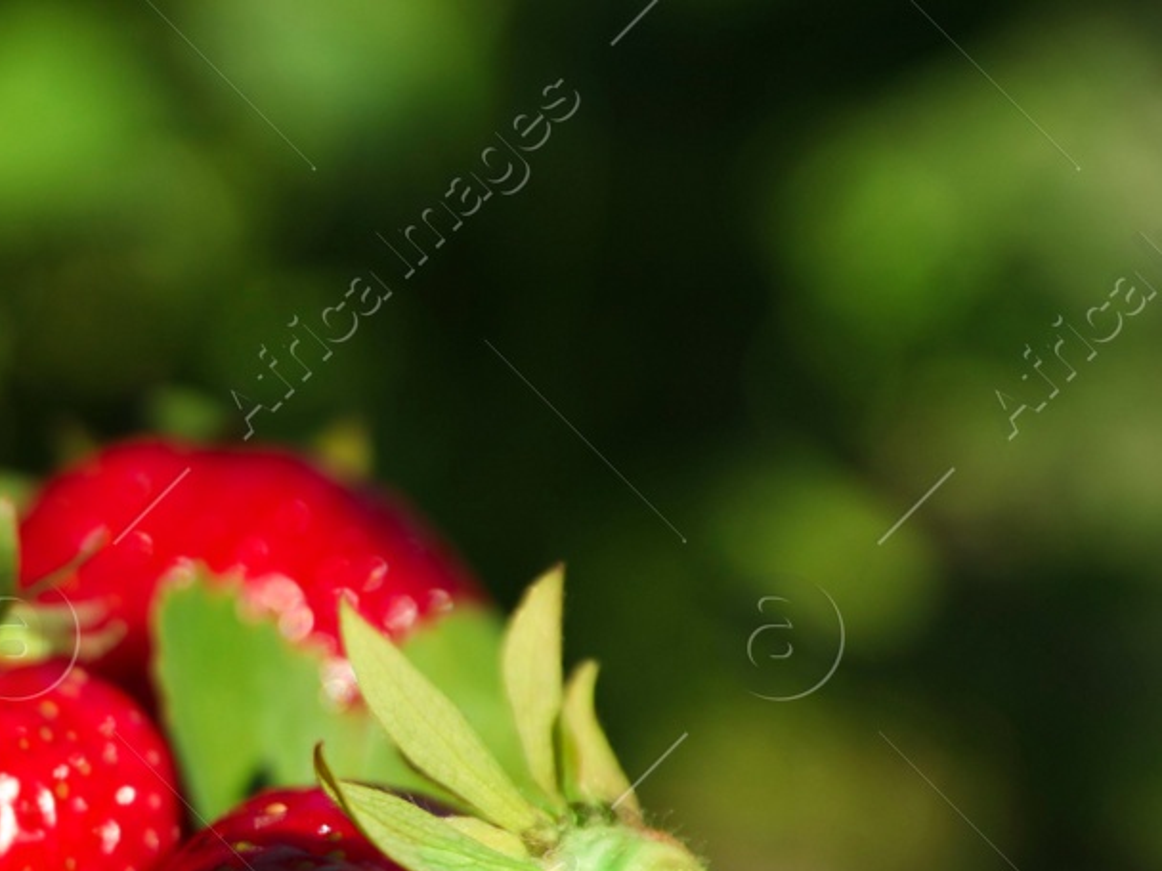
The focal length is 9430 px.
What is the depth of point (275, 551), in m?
0.593
